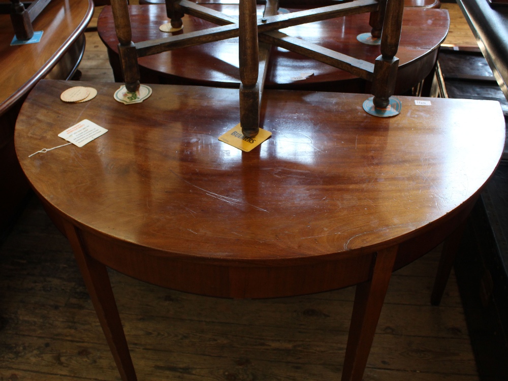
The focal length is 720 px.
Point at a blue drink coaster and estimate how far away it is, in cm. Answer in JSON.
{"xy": [383, 112], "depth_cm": 188.3}
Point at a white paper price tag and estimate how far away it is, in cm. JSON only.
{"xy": [82, 132], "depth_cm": 181.2}
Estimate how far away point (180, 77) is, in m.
2.098
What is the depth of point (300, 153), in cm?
175.2
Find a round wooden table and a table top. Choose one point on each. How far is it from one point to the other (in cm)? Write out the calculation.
Round wooden table: at (280, 60), depth ≈ 220.4 cm
Table top: at (260, 187), depth ≈ 164.8 cm
Difference in the image plane ≈ 40.0 cm
Depth difference = 220.4 - 164.8 = 55.6 cm
Distance = √(difference in the image plane² + depth difference²) = √(40.0² + 55.6²) = 68.5 cm
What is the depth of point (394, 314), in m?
2.368
